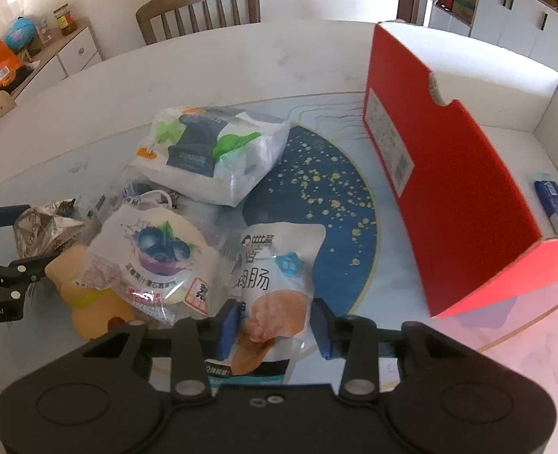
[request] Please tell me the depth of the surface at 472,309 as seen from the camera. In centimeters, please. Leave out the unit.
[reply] 16.3
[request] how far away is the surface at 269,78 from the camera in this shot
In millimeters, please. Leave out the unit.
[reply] 324
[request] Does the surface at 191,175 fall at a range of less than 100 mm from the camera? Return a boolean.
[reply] false
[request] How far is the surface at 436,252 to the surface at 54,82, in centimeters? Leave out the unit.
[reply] 103.2
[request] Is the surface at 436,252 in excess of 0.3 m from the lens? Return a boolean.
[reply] false
